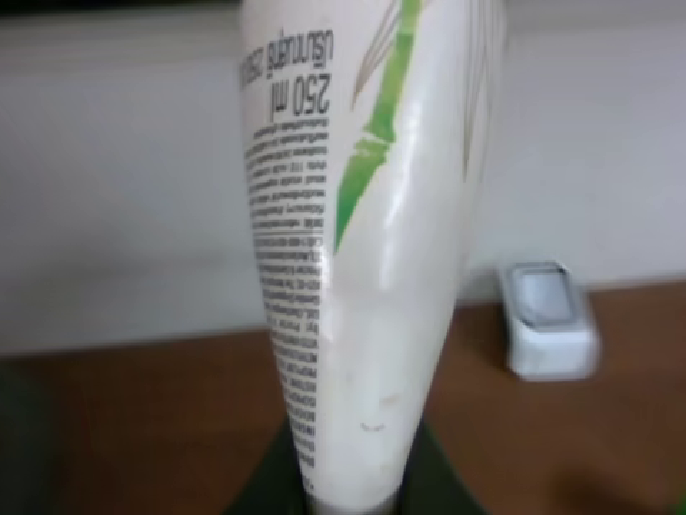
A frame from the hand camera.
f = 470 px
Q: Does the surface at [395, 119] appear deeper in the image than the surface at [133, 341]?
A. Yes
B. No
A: B. No
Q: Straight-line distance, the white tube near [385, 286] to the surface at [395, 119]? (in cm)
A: 2.0 cm
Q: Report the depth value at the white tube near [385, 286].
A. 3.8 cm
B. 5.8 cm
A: B. 5.8 cm
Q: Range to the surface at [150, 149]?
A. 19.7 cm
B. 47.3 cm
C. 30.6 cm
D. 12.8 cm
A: B. 47.3 cm
